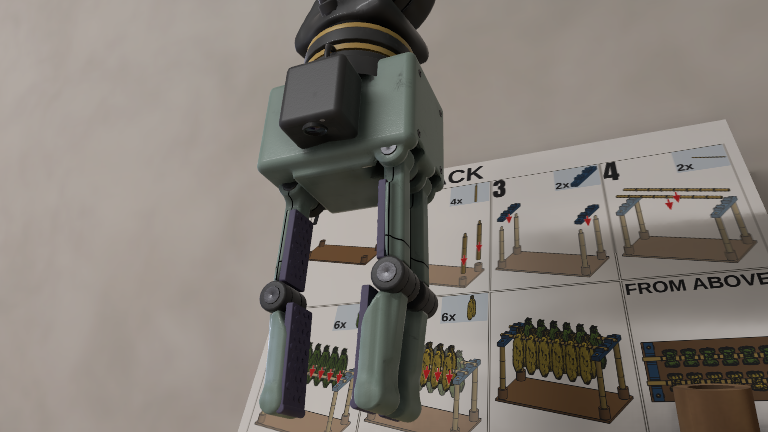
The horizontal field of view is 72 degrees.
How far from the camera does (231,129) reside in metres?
0.75

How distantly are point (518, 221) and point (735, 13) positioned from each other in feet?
1.02

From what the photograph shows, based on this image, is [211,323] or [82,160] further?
[82,160]

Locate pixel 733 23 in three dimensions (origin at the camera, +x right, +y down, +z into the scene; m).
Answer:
(0.348, -0.192, 0.528)

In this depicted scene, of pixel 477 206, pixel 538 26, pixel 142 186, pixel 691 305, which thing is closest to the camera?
pixel 691 305

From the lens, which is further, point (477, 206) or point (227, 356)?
point (227, 356)

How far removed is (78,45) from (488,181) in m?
0.78

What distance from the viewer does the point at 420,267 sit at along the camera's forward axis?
242mm

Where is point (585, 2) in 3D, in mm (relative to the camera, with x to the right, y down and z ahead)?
(224, -237, 589)

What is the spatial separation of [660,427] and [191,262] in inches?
23.46

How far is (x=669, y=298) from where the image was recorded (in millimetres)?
384

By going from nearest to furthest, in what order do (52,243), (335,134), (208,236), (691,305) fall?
(335,134), (691,305), (208,236), (52,243)

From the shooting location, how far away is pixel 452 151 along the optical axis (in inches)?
24.24

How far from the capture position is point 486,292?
444 millimetres

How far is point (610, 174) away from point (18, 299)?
0.89 m

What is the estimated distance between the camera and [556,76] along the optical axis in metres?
0.59

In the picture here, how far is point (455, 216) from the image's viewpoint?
0.51m

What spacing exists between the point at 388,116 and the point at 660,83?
1.381 feet

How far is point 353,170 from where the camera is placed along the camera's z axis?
24.9 centimetres

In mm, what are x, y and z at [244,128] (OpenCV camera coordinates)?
(-195, -122, 739)

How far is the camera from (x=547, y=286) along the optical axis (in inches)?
16.81

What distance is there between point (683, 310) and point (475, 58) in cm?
37.2

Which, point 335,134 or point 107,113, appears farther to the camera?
point 107,113
